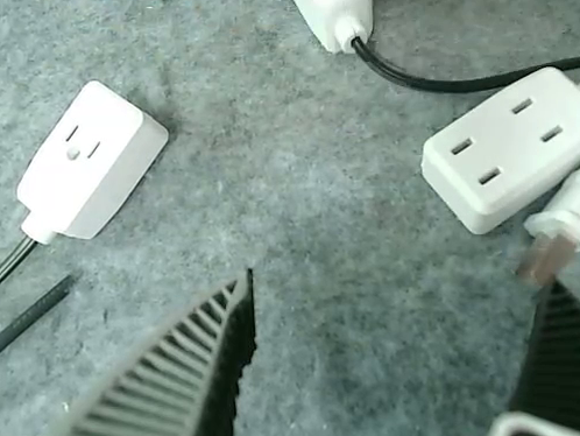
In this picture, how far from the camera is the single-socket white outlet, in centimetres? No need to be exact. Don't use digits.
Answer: Sixteen centimetres.
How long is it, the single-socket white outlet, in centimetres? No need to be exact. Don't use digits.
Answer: Five centimetres.
